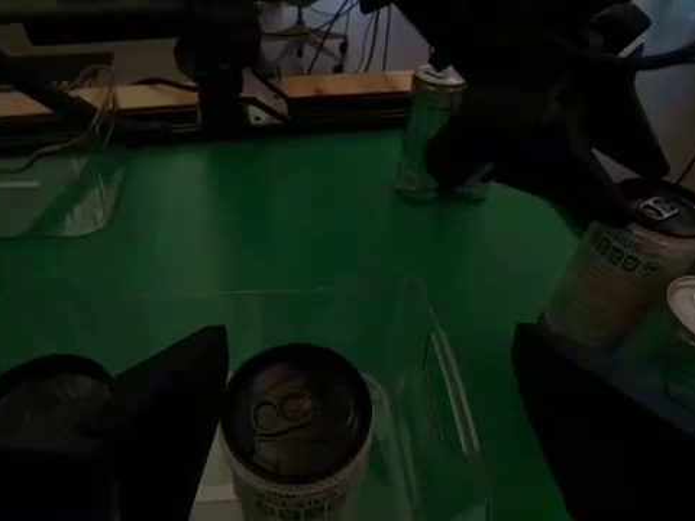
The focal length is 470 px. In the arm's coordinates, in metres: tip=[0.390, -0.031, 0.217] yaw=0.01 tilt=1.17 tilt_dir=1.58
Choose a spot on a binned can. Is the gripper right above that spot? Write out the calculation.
Binned can: at (296, 420)
Where the gripper would land: (345, 464)
Gap right in the image ~ -0.017 m
Gap up in the image ~ 0.016 m
Image right, in the arm's axes = (cos(yaw), sin(yaw)) = (cos(0.01), sin(0.01)) = (1.000, 0.010)
Image up, in the arm's axes = (-sin(yaw), cos(yaw)) = (-0.010, 1.000)
Move = gap right * image right + gap up * image up = -0.017 * (1.000, 0.010) + 0.016 * (-0.010, 1.000) = (-0.017, 0.016) m
New position = tip + move = (0.390, -0.031) + (-0.017, 0.016) = (0.373, -0.015) m
Length of the move = sqrt((-0.017)**2 + 0.016**2) = 0.023 m
Lined up (within 0.02 m)? 0.023 >= 0.02, so no
